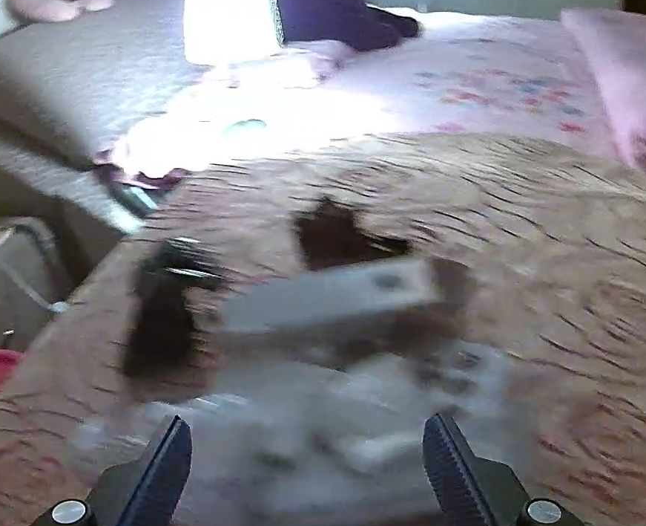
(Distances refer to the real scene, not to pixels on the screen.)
how far is it pixel (642,326) to pixel (627,522)
Tell me briefly.
Roughly 4.6 inches.
Is pixel (627,522) at a shallower depth than pixel (642,326)? Write 1 for yes and 0 for no.
1
Less than 96 inches from the camera: is that where pixel (218,81) is? Write 1 for yes and 0 for no.
1
Kindly provide the distance between pixel (576,35) and pixel (156,388). Answer in a sentence.
That's roughly 69.4 inches.
